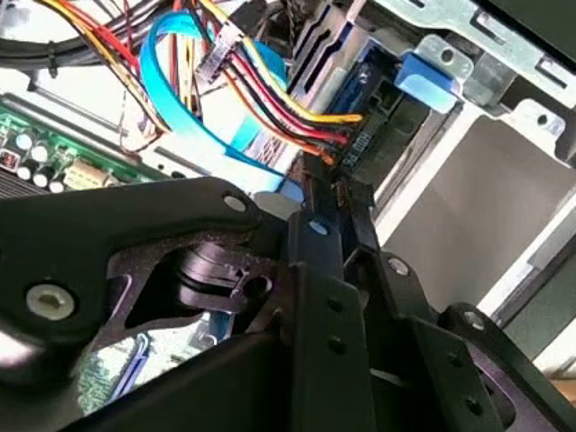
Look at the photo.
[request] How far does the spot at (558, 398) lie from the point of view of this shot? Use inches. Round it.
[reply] Seen from the camera, the spot at (558, 398) lies at a depth of 4 in.
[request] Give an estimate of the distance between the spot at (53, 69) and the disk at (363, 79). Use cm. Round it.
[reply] distance from the spot at (53, 69) to the disk at (363, 79) is roughly 15 cm
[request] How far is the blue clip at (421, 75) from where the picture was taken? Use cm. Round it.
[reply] From the viewpoint of this photo, the blue clip at (421, 75) is 15 cm away.
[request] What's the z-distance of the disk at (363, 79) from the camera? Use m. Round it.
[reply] The disk at (363, 79) sits 0.16 m from the camera.
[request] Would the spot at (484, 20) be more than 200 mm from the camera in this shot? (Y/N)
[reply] N
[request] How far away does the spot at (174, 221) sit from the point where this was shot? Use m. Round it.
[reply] The camera sees the spot at (174, 221) at a depth of 0.10 m.
